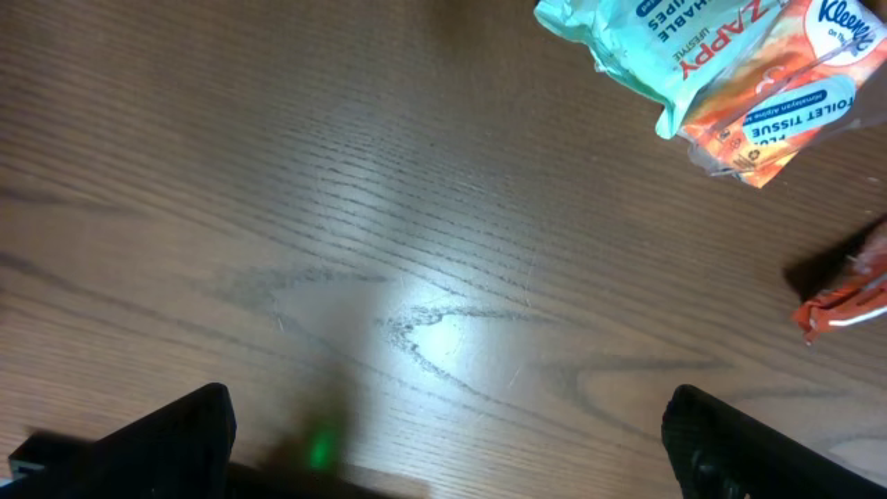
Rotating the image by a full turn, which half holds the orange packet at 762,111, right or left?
right

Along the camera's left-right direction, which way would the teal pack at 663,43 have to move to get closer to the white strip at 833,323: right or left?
right

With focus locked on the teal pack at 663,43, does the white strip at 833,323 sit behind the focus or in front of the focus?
behind the focus

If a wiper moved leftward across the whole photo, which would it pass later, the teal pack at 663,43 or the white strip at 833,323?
the teal pack

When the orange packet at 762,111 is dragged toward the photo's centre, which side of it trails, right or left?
right

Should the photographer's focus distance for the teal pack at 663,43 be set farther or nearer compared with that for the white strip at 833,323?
nearer

